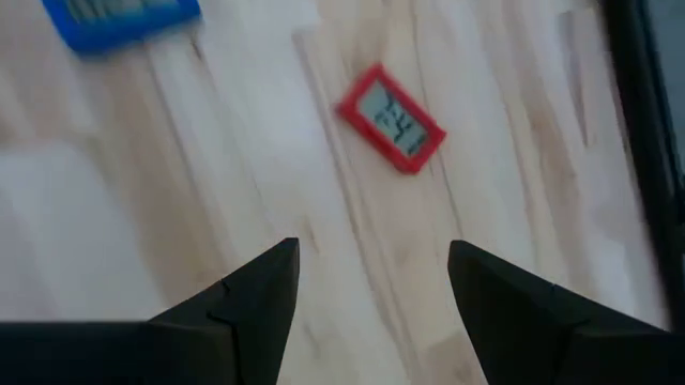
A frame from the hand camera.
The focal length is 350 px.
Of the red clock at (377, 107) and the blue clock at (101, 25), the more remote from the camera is the red clock.
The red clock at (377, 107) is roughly 4 centimetres across.
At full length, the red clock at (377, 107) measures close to 6 centimetres.
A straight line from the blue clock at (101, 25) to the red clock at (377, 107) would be 14 centimetres long.
